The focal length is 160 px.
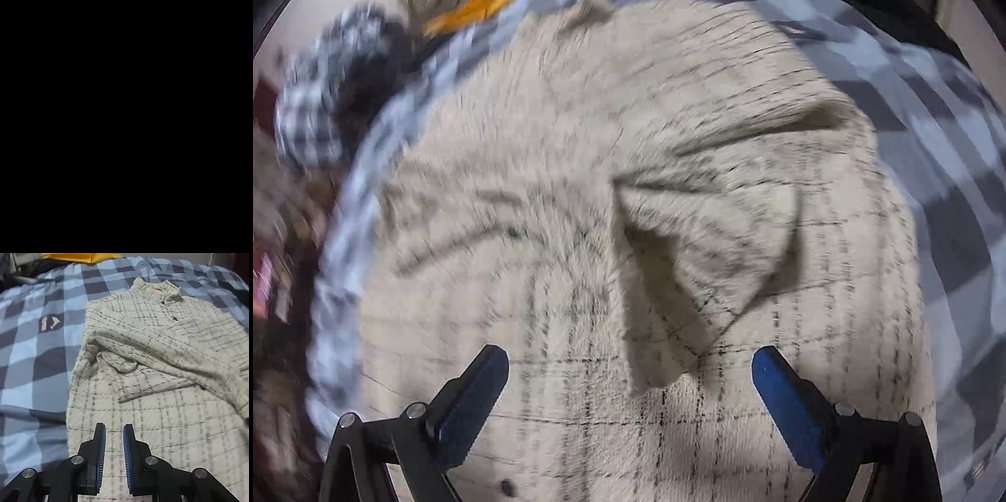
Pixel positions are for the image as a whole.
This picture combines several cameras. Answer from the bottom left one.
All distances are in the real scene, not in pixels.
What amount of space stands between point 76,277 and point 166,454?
0.694 meters

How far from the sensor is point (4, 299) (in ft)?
1.655

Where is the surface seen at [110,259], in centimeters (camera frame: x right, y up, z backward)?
(-6.3, 60.1, -66.0)

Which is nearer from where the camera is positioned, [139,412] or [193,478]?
[193,478]

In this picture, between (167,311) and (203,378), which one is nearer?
(203,378)

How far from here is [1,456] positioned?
209 millimetres

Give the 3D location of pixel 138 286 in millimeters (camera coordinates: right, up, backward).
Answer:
(53, 318, -499)

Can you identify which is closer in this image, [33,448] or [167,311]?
[33,448]

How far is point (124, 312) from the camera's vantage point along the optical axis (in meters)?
0.432

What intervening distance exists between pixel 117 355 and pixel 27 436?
0.232m

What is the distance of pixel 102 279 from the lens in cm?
55.8

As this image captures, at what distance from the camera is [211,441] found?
24.8 centimetres

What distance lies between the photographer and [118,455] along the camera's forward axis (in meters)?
0.228

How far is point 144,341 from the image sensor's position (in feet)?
1.025

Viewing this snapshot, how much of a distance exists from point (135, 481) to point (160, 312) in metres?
0.455

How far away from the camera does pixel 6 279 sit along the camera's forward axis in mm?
538

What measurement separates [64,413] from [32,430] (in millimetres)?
70

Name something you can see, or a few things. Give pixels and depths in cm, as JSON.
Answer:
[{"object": "yellow cloth", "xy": [86, 253], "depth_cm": 60.3}, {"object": "cream checked shirt", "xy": [164, 413], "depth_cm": 26.9}, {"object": "blue checked bedspread", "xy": [12, 366], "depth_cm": 32.5}]
